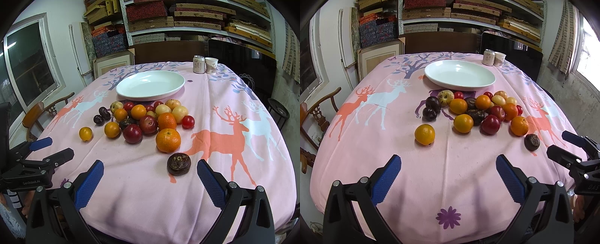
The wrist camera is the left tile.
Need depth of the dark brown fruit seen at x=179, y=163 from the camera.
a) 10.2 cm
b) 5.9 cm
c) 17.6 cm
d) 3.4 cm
c)
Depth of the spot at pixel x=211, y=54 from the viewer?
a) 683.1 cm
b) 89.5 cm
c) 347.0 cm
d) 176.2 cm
b)
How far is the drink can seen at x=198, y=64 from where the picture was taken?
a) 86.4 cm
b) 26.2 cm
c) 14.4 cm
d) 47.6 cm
d)
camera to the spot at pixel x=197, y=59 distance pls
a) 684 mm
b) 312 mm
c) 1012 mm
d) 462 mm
d)
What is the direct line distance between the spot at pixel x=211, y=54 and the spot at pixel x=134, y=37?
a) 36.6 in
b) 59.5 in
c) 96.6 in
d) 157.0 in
a)
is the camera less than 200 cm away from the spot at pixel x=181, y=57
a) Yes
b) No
a)
